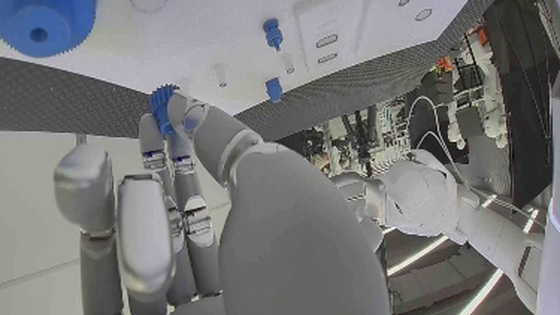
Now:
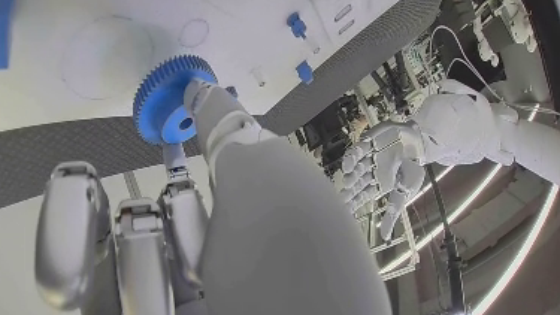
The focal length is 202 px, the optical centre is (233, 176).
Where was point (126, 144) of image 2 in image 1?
[63, 101]
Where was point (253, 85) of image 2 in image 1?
[213, 83]
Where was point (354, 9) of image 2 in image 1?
[340, 42]
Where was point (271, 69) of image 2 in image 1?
[236, 72]
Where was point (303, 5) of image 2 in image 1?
[285, 14]
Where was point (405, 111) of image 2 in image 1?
[366, 163]
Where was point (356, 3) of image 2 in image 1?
[343, 36]
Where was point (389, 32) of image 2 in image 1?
[369, 82]
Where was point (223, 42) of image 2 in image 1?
[183, 21]
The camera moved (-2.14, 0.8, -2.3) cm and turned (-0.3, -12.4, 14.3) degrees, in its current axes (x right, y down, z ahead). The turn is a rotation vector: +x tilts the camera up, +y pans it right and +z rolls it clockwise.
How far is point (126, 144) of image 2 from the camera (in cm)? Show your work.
Same point in image 1: (63, 101)
Lens distortion: too large to triangulate
Estimated depth ≈ 21.9 cm
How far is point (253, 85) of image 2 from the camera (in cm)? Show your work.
Same point in image 1: (213, 83)
Lens distortion: too large to triangulate
Estimated depth ≈ 26.1 cm
